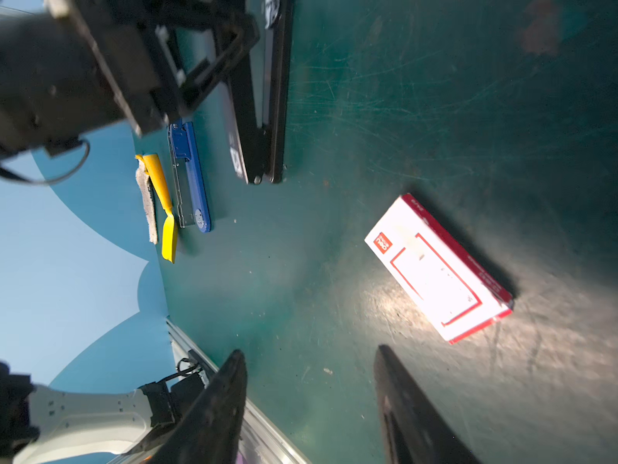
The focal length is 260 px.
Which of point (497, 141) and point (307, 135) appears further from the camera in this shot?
point (307, 135)

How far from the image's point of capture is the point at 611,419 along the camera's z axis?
113mm

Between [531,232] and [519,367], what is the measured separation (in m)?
0.064

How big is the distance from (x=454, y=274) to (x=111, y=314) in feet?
2.740

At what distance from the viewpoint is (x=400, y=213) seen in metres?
0.148

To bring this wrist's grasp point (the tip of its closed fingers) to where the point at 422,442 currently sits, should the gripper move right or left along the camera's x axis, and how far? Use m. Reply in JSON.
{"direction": "right", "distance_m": 0.027}

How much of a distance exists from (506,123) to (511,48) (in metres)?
0.029

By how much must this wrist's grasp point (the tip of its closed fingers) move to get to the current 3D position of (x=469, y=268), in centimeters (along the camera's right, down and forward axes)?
(8.0, -2.8, 3.2)

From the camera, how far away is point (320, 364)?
0.837 feet

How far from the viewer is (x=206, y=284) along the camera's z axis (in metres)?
0.457

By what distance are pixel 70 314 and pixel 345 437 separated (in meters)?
0.726

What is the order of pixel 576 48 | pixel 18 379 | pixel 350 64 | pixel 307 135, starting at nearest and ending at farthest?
pixel 576 48 → pixel 350 64 → pixel 307 135 → pixel 18 379

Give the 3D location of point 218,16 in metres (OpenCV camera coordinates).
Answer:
(-0.055, -0.124, 0.151)

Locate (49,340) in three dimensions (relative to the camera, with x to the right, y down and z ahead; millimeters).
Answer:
(-606, 234, 619)

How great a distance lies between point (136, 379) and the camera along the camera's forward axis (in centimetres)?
73.9

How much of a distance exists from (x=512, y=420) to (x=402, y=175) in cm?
13.2

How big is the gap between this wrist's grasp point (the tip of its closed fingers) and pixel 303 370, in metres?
0.204

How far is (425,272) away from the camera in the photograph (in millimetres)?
146

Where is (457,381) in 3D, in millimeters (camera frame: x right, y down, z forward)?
(87, 80, 159)

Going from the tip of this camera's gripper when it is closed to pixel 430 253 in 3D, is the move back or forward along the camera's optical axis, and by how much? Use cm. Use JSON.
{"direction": "forward", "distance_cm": 4.3}

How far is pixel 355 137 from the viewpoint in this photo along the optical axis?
17.1 centimetres

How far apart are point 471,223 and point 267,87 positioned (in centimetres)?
17.5

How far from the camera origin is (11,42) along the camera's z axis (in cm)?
11.0

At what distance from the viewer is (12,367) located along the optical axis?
22.90 inches

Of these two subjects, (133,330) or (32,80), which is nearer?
(32,80)

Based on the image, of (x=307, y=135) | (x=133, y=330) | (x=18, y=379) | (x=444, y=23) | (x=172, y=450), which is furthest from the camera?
(x=133, y=330)

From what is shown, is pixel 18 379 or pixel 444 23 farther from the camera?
pixel 18 379
